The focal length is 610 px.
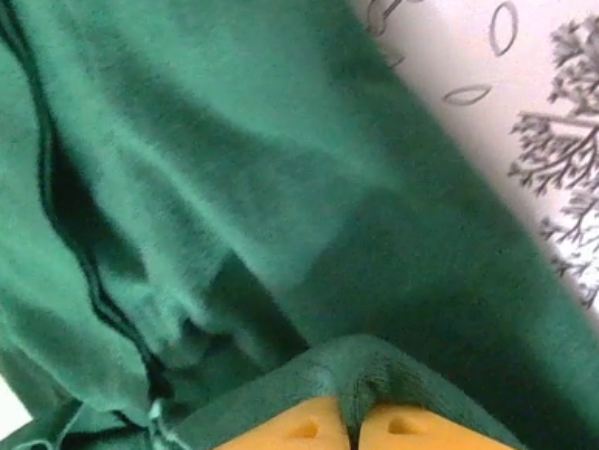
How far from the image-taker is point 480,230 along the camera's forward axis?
10.3 centimetres

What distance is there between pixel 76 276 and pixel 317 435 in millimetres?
123

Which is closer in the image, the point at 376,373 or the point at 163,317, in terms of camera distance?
the point at 376,373

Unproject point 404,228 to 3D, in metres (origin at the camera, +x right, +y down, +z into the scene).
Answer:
(0.019, 0.001, 0.111)

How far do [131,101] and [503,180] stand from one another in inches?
3.14

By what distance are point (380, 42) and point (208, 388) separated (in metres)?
0.111

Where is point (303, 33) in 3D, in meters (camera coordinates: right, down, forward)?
(0.001, -0.032, 0.101)

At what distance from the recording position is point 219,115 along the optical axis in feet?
0.398

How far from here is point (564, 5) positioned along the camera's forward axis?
3.10 inches

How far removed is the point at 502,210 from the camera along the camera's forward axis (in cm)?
10.0

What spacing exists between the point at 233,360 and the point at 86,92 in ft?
0.247

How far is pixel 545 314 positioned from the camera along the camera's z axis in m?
0.103

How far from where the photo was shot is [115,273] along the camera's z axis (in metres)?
0.177

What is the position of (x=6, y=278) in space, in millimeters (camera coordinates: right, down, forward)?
(-103, 19, 223)

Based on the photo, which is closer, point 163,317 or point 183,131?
point 183,131

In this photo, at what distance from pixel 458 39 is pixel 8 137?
0.133 metres

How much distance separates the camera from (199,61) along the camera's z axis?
0.116 m

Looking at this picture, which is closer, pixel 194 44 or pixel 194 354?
pixel 194 44

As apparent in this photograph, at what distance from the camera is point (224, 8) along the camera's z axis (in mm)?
106

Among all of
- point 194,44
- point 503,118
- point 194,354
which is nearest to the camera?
point 503,118

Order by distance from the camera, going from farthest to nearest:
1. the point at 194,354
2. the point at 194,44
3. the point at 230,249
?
the point at 194,354 → the point at 230,249 → the point at 194,44

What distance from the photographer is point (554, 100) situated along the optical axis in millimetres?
86
